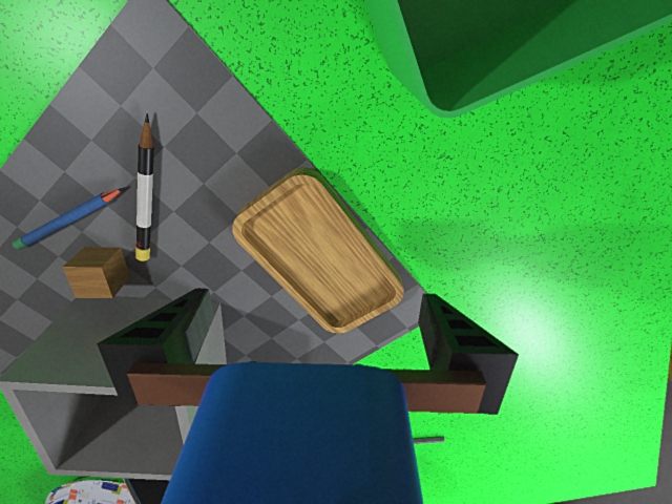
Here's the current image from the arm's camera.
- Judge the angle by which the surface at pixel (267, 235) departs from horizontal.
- 0°
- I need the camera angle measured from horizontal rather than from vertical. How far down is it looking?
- 59°
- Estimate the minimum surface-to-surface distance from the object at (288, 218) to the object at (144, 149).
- 5.7 centimetres
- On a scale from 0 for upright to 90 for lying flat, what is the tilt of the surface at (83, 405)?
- 0°
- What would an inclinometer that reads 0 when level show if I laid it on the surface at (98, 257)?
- 90°
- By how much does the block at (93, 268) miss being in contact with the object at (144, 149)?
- 1.3 centimetres
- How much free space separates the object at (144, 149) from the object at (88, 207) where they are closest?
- 0.9 centimetres
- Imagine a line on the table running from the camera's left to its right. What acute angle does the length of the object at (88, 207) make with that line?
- 26°
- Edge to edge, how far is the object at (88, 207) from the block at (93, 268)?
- 2.0 centimetres
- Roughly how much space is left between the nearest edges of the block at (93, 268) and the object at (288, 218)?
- 9.2 centimetres
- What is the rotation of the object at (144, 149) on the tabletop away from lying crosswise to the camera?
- 74°
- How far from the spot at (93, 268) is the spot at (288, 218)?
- 13.7 centimetres
